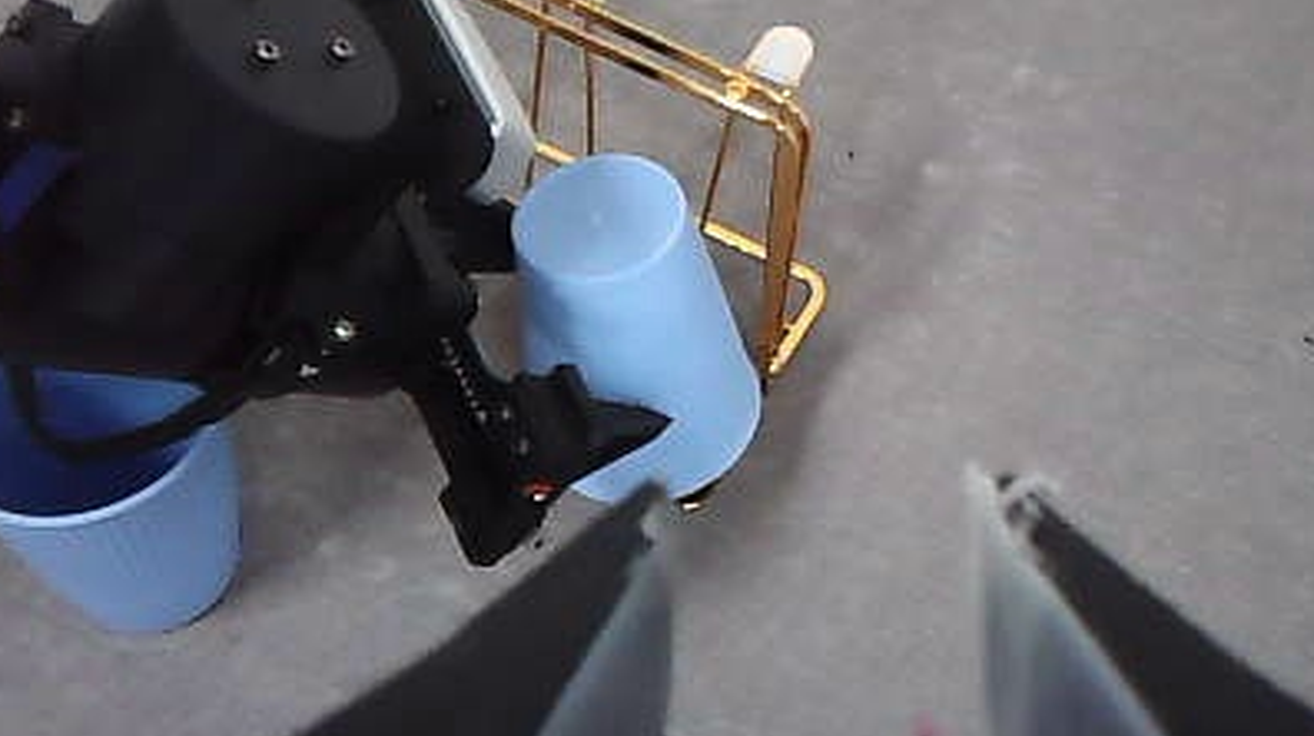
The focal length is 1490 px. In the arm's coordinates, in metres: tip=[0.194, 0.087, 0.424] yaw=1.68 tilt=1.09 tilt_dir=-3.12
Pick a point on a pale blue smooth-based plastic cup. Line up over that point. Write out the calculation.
Pale blue smooth-based plastic cup: at (622, 290)
Spot straight below the gripper: below the picture
Gap right in the picture ≈ -0.029 m
Gap up in the picture ≈ 0.228 m
Picture right, in the arm's axes = (cos(yaw), sin(yaw)) = (cos(1.68), sin(1.68)) = (-0.109, 0.994)
Picture up, in the arm's axes = (-sin(yaw), cos(yaw)) = (-0.994, -0.109)
Move = gap right · picture right + gap up · picture up = -0.029 · (-0.109, 0.994) + 0.228 · (-0.994, -0.109) = (-0.223, -0.054) m
Goal = tip + move = (0.194, 0.087) + (-0.223, -0.054) = (-0.029, 0.033) m
Length of the move = √((-0.223)² + (-0.054)²) = 0.229 m
Lined up before moving (within 0.02 m)? 0.229 ≥ 0.02, so no
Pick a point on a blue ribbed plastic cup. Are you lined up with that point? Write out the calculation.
Blue ribbed plastic cup: at (131, 532)
Spot straight below the gripper: below the picture
Gap right in the picture ≈ -0.164 m
Gap up in the picture ≈ 0.165 m
Picture right, in the arm's axes = (cos(yaw), sin(yaw)) = (cos(1.68), sin(1.68)) = (-0.109, 0.994)
Picture up, in the arm's axes = (-sin(yaw), cos(yaw)) = (-0.994, -0.109)
Move = gap right · picture right + gap up · picture up = -0.164 · (-0.109, 0.994) + 0.165 · (-0.994, -0.109) = (-0.146, -0.181) m
Goal = tip + move = (0.194, 0.087) + (-0.146, -0.181) = (0.048, -0.094) m
Length of the move = √((-0.146)² + (-0.181)²) = 0.233 m
Lined up (within 0.02 m)? 0.233 ≥ 0.02, so no
